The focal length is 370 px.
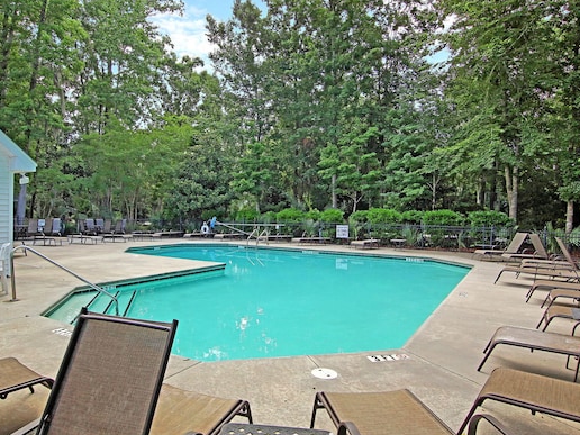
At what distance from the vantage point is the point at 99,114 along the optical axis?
66.9ft

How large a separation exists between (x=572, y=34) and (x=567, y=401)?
46.5 ft

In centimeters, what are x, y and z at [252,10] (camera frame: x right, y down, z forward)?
(-222, -1200, 2158)

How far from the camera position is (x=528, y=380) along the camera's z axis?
2.19 metres

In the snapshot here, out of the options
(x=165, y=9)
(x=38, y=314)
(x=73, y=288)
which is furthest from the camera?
(x=165, y=9)

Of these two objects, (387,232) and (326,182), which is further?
(326,182)

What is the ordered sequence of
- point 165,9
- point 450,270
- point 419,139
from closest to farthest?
point 450,270
point 419,139
point 165,9

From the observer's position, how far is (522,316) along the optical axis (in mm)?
4934

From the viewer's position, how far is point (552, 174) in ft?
52.4

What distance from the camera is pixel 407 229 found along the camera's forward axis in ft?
47.8

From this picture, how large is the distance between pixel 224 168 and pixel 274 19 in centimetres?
920

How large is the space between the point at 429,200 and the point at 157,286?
48.6 feet

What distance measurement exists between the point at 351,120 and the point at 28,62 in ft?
49.6

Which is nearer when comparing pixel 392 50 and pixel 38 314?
pixel 38 314

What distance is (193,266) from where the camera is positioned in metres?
9.08

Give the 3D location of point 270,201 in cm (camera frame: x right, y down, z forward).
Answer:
(-120, -94, 2214)

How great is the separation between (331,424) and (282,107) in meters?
20.7

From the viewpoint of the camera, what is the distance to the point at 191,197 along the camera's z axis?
19.8 m

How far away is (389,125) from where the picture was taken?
1967 centimetres

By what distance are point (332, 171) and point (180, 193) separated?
26.8 ft

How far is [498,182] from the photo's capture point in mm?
18603

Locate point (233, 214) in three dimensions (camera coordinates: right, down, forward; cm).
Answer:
(-315, -19, 2037)
